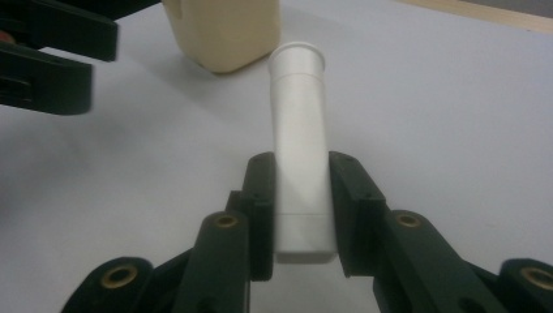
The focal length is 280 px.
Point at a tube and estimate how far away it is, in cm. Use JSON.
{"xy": [299, 140], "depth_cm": 8.5}
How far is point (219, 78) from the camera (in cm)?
25.4
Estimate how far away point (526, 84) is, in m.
0.219
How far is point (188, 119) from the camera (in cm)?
22.0
